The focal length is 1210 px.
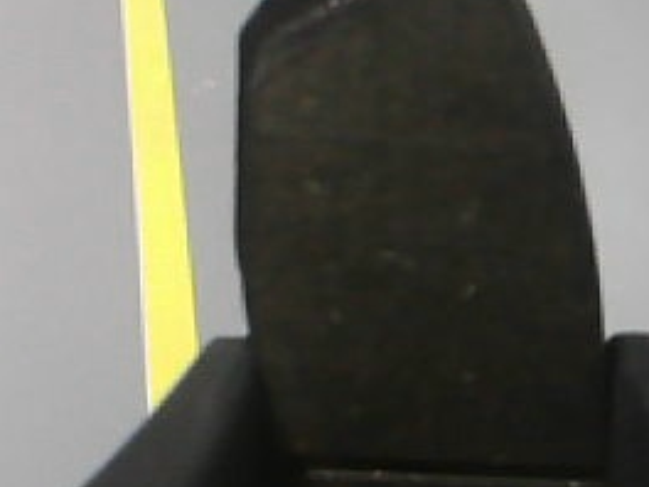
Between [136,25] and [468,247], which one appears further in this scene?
[136,25]

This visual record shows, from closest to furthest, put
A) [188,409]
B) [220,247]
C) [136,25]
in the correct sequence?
[188,409] → [220,247] → [136,25]

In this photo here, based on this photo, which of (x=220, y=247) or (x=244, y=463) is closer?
(x=244, y=463)

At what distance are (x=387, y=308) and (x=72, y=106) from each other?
150.7 cm

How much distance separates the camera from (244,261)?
0.114 meters

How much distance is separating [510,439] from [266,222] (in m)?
0.032

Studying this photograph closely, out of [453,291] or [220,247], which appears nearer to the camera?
[453,291]

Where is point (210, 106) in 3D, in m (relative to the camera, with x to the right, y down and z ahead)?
(-0.152, -0.181, 1.610)

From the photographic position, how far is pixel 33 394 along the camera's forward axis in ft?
4.275

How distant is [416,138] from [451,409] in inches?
1.07

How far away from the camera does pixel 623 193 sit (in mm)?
1613

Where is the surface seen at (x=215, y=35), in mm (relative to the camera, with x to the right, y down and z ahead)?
(-155, -294, 1707)

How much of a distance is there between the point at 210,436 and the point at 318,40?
3.5cm

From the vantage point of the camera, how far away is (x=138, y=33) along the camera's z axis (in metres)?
1.686

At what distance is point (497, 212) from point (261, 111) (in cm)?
2.4

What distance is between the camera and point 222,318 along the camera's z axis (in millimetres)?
1394

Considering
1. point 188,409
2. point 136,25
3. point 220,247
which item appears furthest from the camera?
point 136,25

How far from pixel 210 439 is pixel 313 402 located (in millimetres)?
17

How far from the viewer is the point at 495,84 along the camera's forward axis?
0.107m

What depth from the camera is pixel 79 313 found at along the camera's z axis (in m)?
1.373

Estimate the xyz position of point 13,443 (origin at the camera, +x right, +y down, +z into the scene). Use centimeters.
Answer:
(-30.5, 19.5, 126.6)

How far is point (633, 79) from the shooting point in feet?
5.829

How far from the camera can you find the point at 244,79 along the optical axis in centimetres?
12.7
